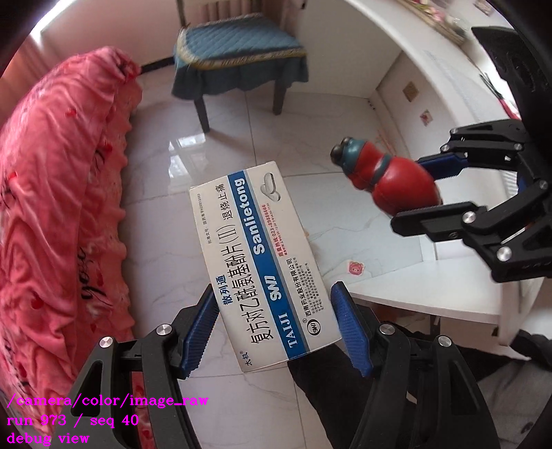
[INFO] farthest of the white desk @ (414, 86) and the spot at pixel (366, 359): white desk @ (414, 86)
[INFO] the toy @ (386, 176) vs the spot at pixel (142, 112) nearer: toy @ (386, 176)
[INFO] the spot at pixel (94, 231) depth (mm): 499
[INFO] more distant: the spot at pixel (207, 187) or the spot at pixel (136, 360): spot at pixel (207, 187)
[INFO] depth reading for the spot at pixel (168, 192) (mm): 788
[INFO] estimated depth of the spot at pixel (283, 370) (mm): 723
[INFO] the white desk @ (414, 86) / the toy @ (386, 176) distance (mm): 1033
